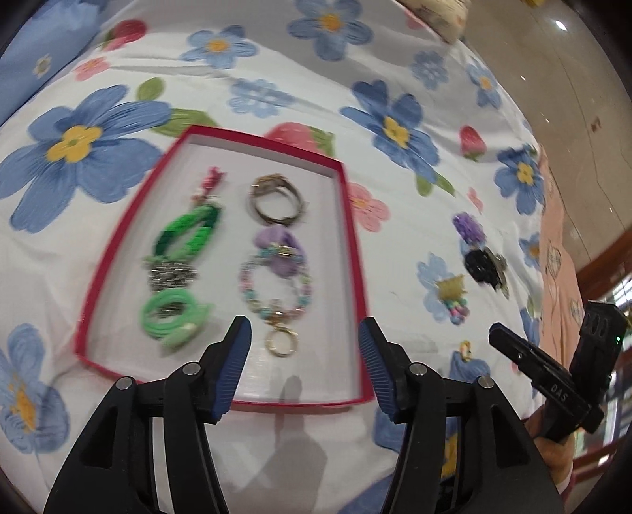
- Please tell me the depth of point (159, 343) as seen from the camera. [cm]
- Close to 14.5cm.
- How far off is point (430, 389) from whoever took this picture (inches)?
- It's 2.5in away.
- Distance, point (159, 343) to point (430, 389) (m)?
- Approximately 0.167m.
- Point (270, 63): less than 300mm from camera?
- no
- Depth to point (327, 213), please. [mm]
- That's 286mm.
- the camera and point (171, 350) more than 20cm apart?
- no
